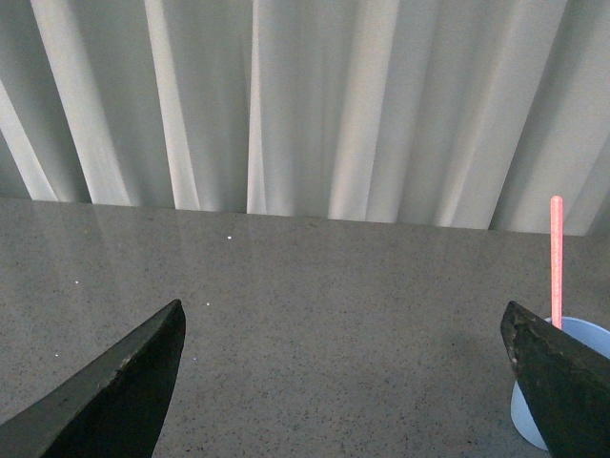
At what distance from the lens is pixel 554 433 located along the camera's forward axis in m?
0.081

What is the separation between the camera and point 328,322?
46.7cm

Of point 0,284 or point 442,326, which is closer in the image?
point 442,326

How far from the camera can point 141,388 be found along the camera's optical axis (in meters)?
0.077

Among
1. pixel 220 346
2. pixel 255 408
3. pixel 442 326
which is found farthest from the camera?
pixel 442 326

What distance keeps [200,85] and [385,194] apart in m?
0.341

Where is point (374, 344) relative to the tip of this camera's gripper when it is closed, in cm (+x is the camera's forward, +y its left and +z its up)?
(33.7, -7.1, -10.6)

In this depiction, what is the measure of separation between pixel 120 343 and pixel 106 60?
620 mm

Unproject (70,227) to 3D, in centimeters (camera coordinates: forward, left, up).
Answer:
(63.6, 39.6, 1.2)

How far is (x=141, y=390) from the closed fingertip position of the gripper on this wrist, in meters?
0.050

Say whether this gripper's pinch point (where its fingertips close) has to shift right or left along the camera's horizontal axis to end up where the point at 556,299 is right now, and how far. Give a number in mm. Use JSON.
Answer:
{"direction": "right", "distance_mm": 200}

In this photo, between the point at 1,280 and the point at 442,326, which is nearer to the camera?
the point at 442,326

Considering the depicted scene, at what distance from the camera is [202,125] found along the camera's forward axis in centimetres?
60.4

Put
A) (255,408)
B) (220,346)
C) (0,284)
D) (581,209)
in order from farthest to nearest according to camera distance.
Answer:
(581,209)
(0,284)
(220,346)
(255,408)

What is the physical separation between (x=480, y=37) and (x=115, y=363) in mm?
599

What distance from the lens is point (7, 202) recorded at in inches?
27.93

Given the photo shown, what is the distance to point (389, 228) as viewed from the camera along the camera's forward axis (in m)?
0.666

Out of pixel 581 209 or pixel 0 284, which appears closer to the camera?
pixel 0 284

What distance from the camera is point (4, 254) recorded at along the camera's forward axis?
0.566 meters

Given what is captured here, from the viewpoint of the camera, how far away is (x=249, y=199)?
67.7cm

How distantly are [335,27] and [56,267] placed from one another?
521 mm

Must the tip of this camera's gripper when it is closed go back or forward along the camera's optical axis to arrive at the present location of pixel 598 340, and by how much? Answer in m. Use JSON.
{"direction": "forward", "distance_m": 0.229}

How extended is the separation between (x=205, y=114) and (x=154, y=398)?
57.7cm

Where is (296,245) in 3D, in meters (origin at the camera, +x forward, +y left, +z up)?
(0.611, 0.013, -0.018)

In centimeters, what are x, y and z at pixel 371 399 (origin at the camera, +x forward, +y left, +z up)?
(37.8, -6.6, -16.4)

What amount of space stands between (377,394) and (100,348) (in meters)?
0.306

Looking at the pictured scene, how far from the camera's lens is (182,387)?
0.384 m
